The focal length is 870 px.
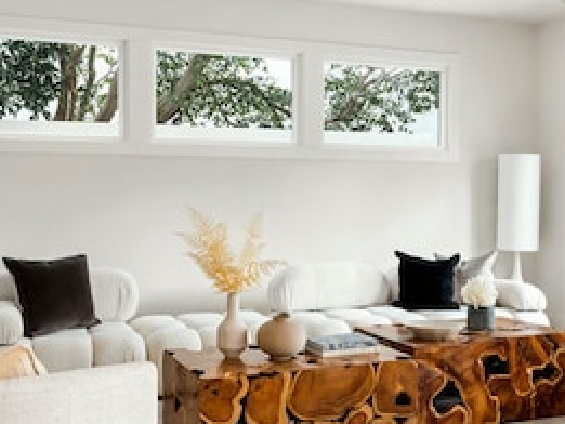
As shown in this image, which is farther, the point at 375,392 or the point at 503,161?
the point at 503,161

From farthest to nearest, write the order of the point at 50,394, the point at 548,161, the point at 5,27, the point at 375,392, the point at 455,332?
the point at 548,161 > the point at 5,27 > the point at 455,332 > the point at 375,392 > the point at 50,394

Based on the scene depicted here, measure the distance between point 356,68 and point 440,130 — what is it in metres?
0.90

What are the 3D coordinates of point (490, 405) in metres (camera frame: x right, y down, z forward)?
(1.07, 1.00, 4.41)

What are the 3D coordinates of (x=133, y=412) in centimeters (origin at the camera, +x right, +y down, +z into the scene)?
(-41, 56, 246)

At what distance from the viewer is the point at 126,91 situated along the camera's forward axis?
6259mm

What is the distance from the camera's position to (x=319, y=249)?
6723 mm

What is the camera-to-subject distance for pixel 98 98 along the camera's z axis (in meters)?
6.31

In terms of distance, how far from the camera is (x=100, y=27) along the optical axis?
6.19 meters

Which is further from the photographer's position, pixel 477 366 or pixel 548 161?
pixel 548 161

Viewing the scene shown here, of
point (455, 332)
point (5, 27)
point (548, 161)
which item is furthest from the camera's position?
point (548, 161)

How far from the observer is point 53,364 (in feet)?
15.3

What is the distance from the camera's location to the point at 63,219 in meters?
6.10

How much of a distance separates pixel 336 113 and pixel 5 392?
4946 millimetres

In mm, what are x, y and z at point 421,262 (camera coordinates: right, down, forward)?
(962, 353, 5960)

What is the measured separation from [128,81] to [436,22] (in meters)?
2.58

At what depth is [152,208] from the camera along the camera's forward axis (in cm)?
629

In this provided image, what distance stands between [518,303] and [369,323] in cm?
115

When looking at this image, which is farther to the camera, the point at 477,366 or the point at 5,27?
the point at 5,27

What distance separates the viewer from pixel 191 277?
6.36m

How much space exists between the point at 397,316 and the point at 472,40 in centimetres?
294

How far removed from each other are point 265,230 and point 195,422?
3073mm

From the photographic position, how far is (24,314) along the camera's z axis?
16.3 feet
